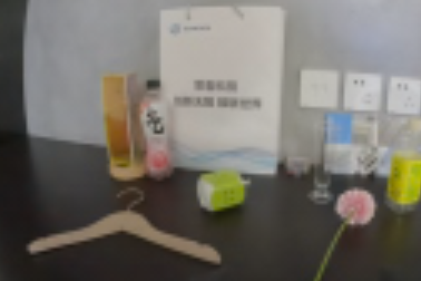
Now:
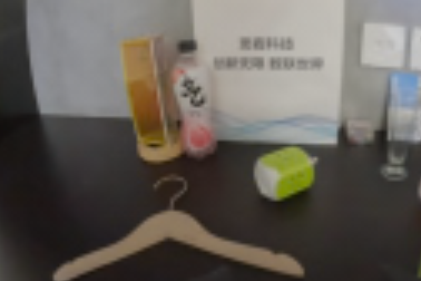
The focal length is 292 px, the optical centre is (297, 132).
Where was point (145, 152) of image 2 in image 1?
[114, 170]
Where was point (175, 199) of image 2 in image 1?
[132, 205]
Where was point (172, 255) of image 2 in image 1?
[122, 242]
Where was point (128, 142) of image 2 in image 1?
[102, 163]
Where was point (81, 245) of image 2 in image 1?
[54, 231]
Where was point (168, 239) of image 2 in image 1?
[121, 231]
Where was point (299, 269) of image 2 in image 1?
[216, 257]
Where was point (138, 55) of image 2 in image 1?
[114, 88]
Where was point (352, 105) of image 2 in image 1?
[292, 142]
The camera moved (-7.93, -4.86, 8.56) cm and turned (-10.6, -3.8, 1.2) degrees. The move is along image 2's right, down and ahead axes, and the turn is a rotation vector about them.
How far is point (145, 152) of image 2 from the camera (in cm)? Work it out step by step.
Same point in image 1: (114, 170)
Lens distortion: too large to triangulate
Estimated depth: about 48.9 cm
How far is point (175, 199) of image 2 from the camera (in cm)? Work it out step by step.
Same point in image 1: (132, 205)
Lens distortion: too large to triangulate
Estimated depth: about 39.7 cm
